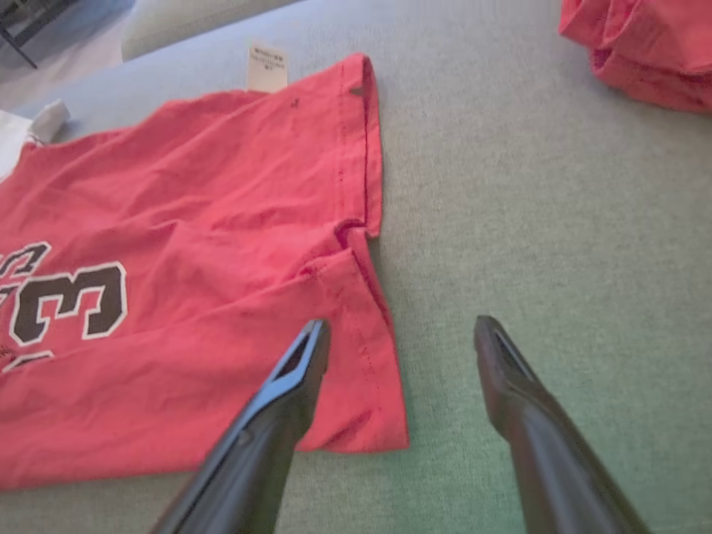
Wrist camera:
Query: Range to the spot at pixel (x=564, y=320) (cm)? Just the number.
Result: 14.3
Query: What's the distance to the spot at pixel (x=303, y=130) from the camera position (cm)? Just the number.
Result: 22.7
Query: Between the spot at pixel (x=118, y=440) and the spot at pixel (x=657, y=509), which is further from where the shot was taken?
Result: spot at pixel (x=118, y=440)
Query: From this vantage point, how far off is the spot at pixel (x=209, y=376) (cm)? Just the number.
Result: 16.9
